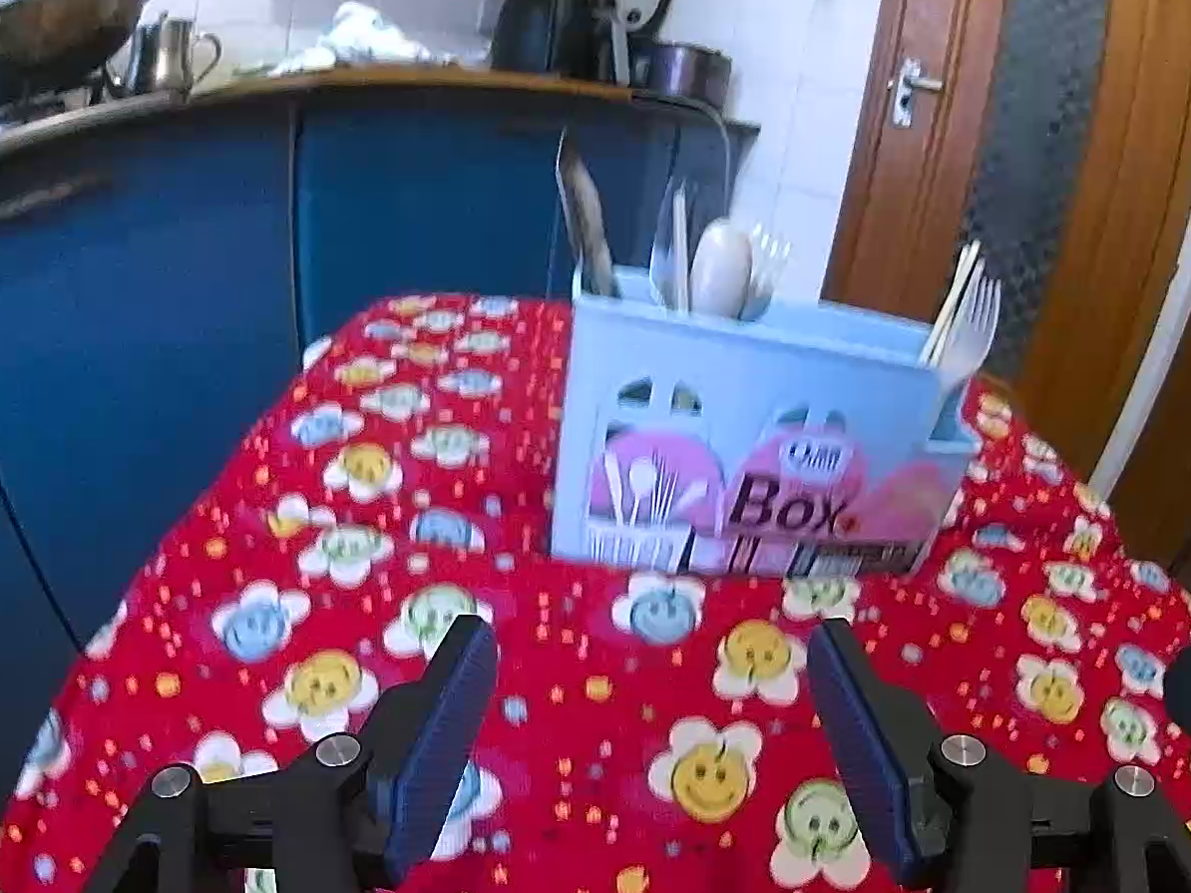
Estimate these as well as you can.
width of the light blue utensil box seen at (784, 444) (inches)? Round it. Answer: around 5 inches
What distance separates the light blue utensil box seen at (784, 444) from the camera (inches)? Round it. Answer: around 9 inches
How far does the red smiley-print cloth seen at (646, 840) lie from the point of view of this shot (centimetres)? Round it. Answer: around 16 centimetres
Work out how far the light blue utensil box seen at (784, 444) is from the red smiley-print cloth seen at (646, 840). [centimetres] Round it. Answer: around 15 centimetres
